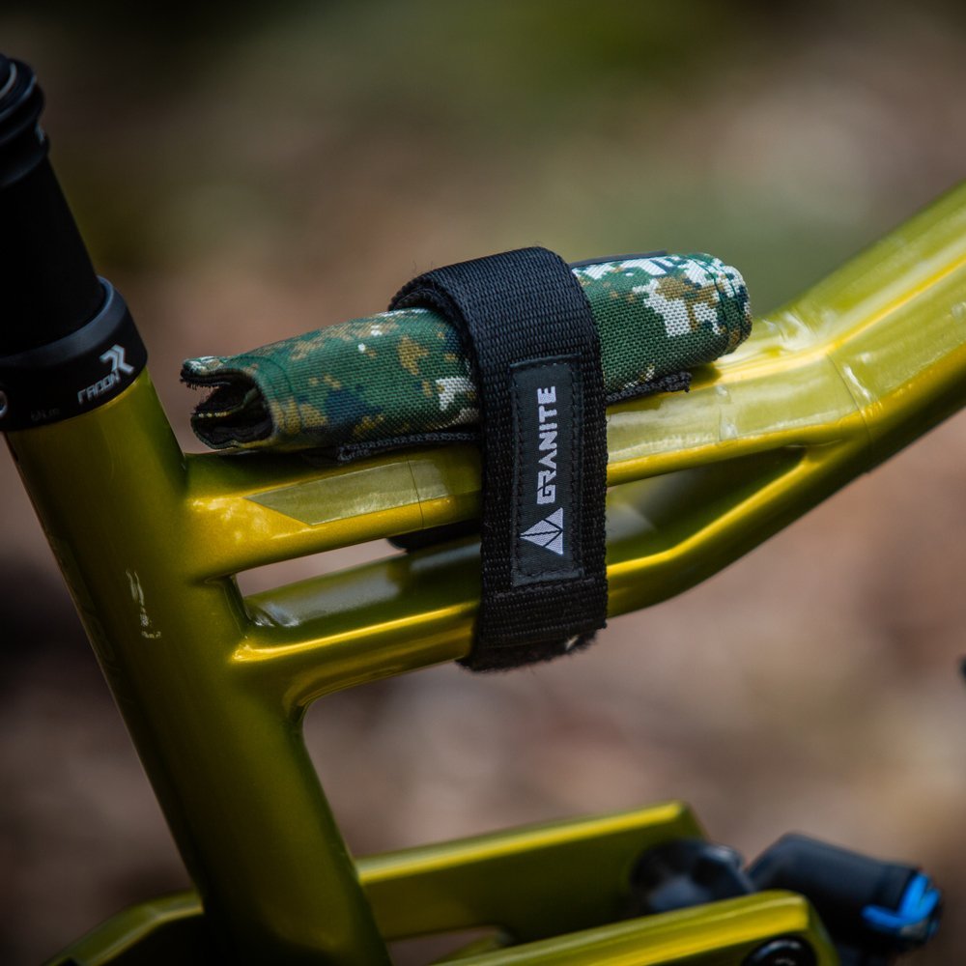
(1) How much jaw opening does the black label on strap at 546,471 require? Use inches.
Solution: 0.6in
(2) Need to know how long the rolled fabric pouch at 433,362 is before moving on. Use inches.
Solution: 5.3in
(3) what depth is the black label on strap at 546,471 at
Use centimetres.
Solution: 46.8cm
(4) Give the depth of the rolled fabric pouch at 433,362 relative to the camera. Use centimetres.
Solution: 46.2cm
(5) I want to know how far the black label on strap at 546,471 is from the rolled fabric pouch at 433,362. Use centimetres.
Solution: 3.8cm
